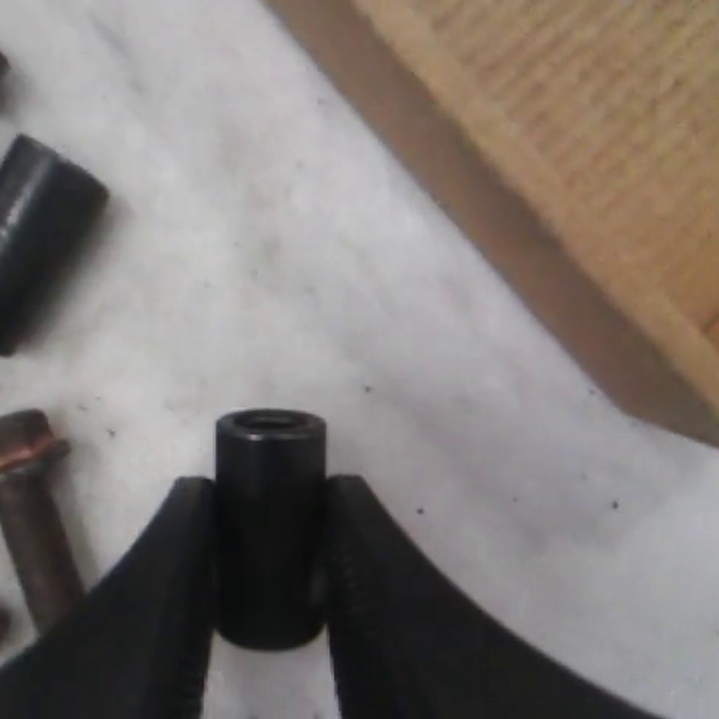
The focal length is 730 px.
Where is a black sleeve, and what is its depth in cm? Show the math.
Location: (267, 451)
Edges: (270, 409), (270, 649)
Apparent size = 649 − 409 = 240 px
Physical size ≈ 3.5 cm
Distance = focal length × physical size / apparent size = 730 × 3.5 / 240 = 10.6 cm
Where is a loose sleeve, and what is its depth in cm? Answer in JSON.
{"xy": [9, 244], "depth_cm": 11.7}
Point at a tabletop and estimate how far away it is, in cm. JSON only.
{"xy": [241, 225], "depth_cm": 13.5}
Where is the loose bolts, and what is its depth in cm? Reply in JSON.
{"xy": [23, 511], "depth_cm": 11.9}
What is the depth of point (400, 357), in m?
0.136
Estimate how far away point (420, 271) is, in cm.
13.7
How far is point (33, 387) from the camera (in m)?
0.132
